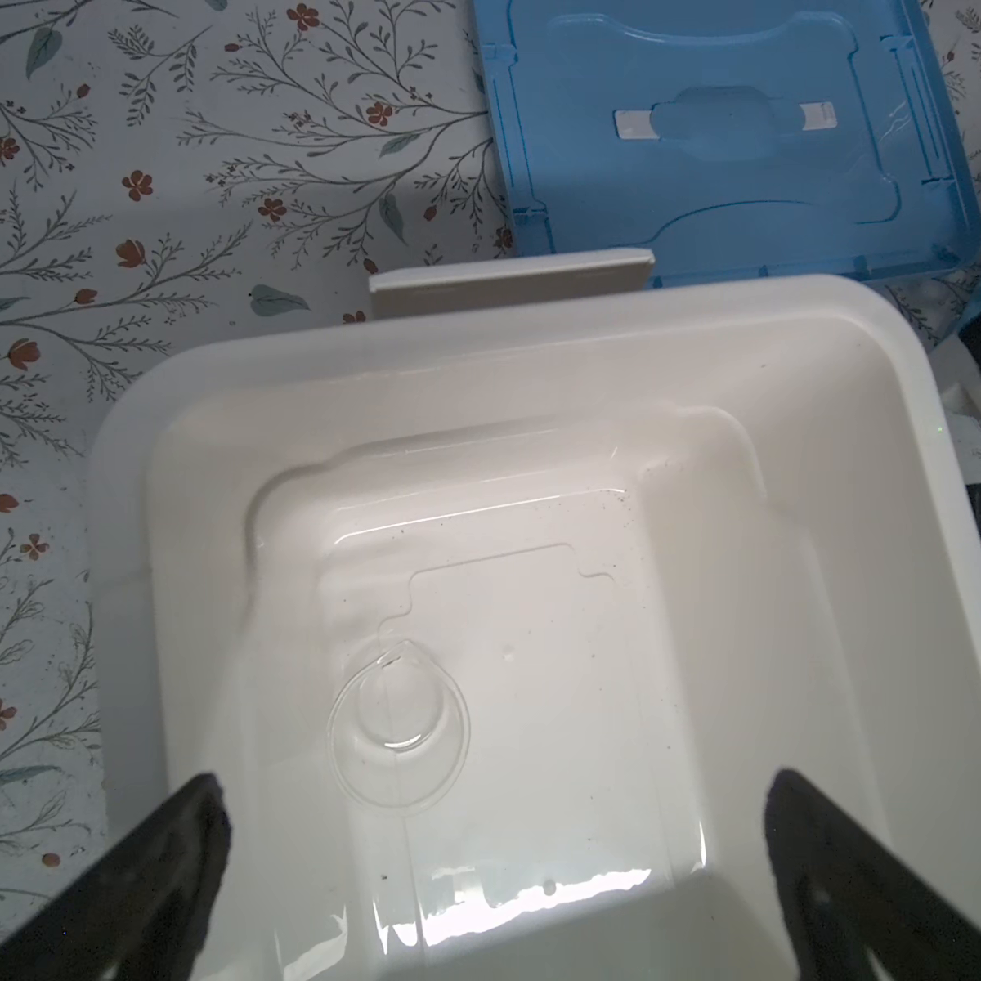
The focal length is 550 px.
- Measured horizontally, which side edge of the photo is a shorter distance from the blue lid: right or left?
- Right
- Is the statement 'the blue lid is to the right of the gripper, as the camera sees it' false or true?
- True
